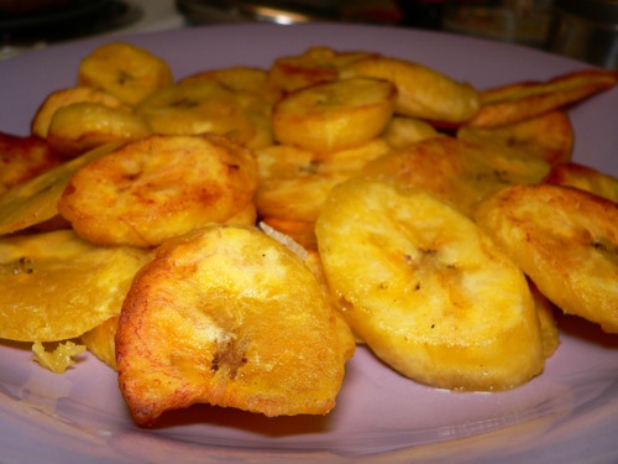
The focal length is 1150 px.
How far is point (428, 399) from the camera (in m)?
0.224
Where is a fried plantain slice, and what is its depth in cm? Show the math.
Position in the image: (228, 329)
Edge pixels: (121, 319), (346, 342)
Apparent span = sqrt((346 - 121)**2 + (342 - 319)**2) = 226 px
True span ~ 4.1 cm
Depth = focal length * true span / apparent span = 1150 * 4.1 / 226 = 20.9 cm
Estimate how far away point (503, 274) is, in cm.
23.2
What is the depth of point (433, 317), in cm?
22.5
